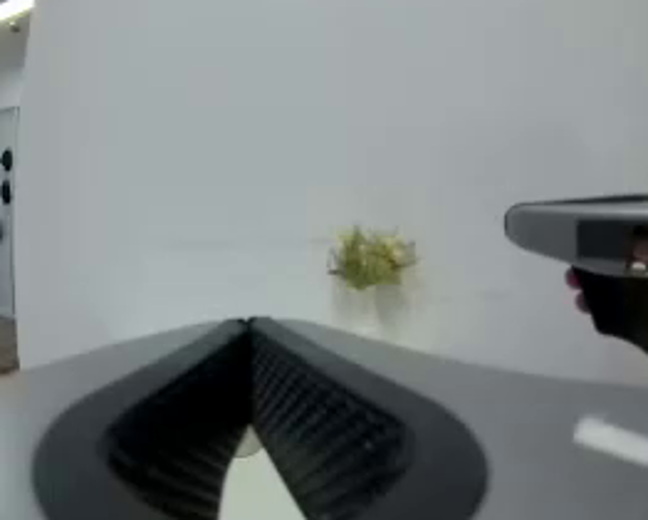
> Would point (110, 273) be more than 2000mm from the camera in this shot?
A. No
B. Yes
A
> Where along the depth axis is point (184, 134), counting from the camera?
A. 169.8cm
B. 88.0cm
B
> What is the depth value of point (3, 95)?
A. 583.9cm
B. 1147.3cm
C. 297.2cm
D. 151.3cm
C
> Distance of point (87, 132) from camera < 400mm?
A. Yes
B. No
B
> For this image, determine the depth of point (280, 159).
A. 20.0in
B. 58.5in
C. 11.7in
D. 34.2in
D
